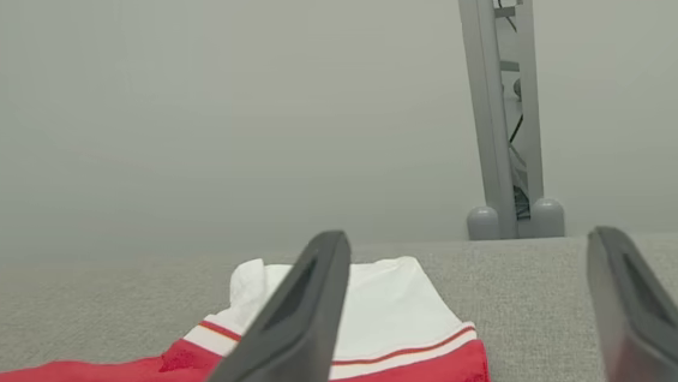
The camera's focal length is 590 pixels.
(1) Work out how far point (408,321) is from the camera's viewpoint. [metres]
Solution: 0.320 metres from the camera.
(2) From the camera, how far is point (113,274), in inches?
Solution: Point (113,274) sits about 19.5 inches away.
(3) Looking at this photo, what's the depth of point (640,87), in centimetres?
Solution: It's about 57.6 centimetres away.
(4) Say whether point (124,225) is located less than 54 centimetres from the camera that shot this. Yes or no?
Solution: no
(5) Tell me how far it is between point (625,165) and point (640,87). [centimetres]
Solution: It's about 9.0 centimetres.
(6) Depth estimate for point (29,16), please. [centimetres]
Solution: The camera is 74.2 centimetres from point (29,16).
